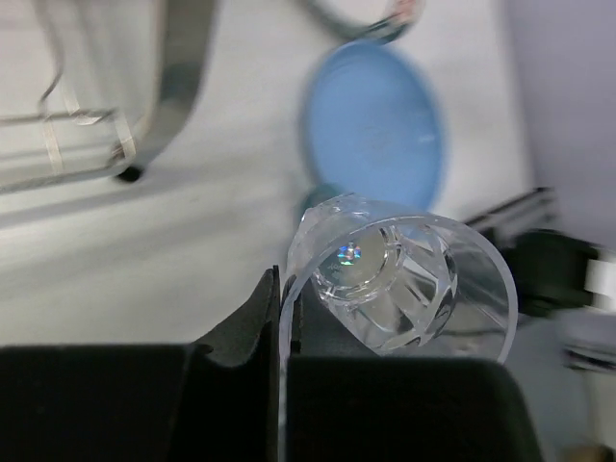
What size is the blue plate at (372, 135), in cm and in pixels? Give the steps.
Actual size ≈ 16.1 cm
Edge pixels: (361, 195), (392, 52)
Size in the image = √((392 − 361)² + (195 − 52)²) = 146 px
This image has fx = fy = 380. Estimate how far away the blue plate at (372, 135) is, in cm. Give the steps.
Distance from the camera = focal length × actual size / size in the image = 380 × 16.1 / 146 = 41.9 cm
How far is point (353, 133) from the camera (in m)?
0.394
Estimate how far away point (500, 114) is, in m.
0.569
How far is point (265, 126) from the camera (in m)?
0.342
